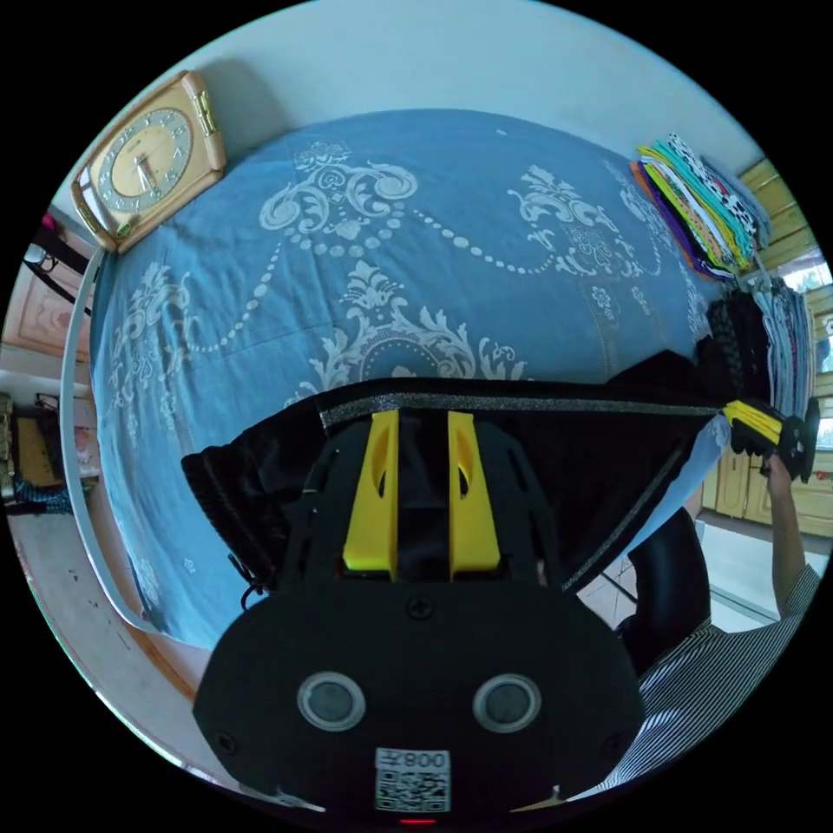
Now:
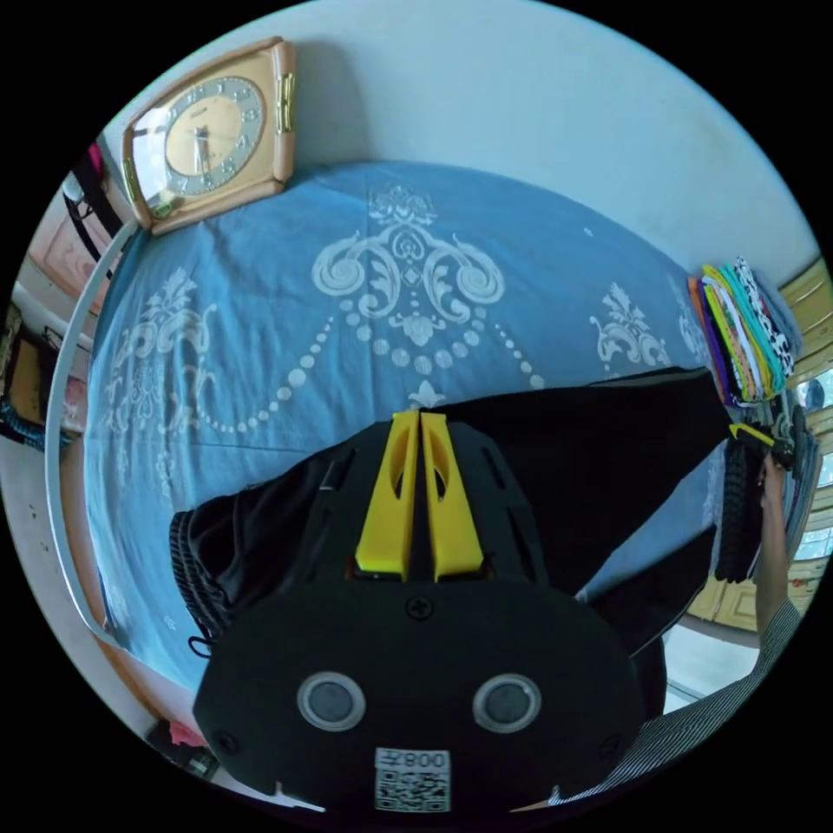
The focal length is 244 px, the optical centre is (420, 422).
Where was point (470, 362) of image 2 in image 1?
[395, 239]
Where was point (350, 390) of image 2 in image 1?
[301, 284]
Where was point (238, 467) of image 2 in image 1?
[225, 373]
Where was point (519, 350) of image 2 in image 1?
[438, 223]
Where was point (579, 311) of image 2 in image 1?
[495, 187]
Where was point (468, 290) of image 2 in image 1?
[385, 193]
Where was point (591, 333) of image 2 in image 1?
[511, 202]
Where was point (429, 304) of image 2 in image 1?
[355, 211]
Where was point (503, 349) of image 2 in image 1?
[423, 224]
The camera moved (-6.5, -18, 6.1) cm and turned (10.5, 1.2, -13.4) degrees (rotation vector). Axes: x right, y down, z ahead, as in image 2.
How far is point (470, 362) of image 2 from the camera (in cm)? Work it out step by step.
Same point in image 1: (395, 239)
Lens distortion: too large to triangulate
Depth ≈ 39.2 cm
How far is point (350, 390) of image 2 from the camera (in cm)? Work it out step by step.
Same point in image 1: (301, 284)
Lens distortion: too large to triangulate
Depth ≈ 36.0 cm
